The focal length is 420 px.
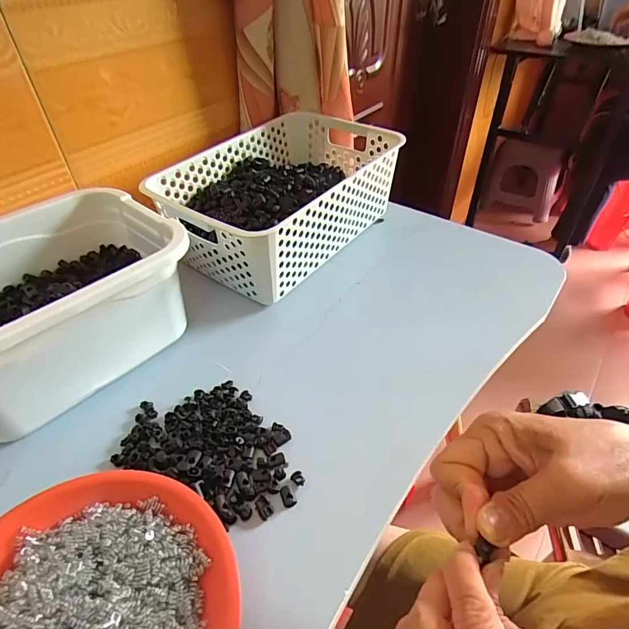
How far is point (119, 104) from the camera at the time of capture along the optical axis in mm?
484

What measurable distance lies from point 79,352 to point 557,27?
5.037 ft

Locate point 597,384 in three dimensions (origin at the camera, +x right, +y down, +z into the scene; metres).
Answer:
(0.867, 0.216, 1.279)

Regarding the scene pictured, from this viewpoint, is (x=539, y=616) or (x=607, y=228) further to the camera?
(x=607, y=228)

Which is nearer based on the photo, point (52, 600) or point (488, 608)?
point (488, 608)

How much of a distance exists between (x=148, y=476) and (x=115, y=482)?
24mm

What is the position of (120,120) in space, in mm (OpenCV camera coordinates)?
(-228, -229, 492)

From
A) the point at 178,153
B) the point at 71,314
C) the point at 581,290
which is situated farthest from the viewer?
the point at 581,290

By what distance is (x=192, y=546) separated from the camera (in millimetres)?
289

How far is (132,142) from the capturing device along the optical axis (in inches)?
20.26

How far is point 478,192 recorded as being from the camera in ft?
5.736

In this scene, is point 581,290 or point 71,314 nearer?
point 71,314

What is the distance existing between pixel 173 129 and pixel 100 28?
132mm

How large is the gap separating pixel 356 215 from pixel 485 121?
1.216 metres

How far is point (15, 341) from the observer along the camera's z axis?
0.303 m

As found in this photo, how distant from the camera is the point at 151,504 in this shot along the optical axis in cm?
30.9

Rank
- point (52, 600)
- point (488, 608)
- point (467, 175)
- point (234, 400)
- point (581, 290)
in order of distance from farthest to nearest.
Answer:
1. point (467, 175)
2. point (581, 290)
3. point (234, 400)
4. point (52, 600)
5. point (488, 608)

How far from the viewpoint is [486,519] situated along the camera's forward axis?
212 millimetres

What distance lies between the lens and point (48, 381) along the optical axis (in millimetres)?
356

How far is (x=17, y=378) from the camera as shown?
33.0 cm

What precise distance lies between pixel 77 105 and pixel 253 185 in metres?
0.202

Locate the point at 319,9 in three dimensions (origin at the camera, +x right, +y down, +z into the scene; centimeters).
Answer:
(0.7, -39.3, 54.0)

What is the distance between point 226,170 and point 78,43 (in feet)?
0.681
